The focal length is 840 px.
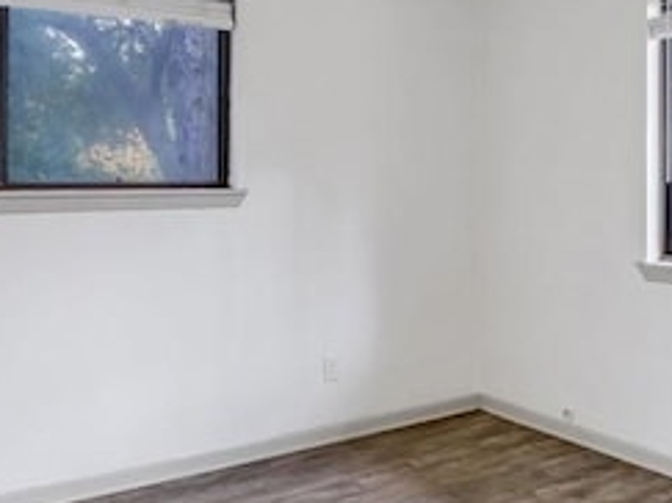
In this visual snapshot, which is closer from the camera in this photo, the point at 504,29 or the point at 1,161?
the point at 1,161

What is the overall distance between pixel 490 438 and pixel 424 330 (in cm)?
62

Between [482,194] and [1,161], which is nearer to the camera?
[1,161]

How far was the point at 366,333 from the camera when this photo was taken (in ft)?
13.6

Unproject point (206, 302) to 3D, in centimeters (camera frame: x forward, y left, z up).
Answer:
(372, 52, -20)

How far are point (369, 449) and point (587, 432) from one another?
995 mm

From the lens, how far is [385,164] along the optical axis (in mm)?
4111

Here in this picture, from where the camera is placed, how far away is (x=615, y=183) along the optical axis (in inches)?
141

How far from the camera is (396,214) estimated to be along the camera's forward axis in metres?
4.17

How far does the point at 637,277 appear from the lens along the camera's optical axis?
138 inches

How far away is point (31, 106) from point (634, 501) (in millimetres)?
2756

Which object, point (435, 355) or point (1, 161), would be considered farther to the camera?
point (435, 355)

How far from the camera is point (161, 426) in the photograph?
3.67 m

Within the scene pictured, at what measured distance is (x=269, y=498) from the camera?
3444 mm

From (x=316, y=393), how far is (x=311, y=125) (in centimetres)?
123

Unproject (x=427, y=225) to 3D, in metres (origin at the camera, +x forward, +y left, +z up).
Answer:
(4.27, -0.48, 0.14)

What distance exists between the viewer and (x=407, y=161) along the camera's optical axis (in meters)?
4.18

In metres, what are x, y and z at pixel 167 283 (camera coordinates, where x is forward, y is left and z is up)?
(3.64, 0.66, -0.11)

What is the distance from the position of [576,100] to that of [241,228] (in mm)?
1618

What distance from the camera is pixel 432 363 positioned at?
4349mm

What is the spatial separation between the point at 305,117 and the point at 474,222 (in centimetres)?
112
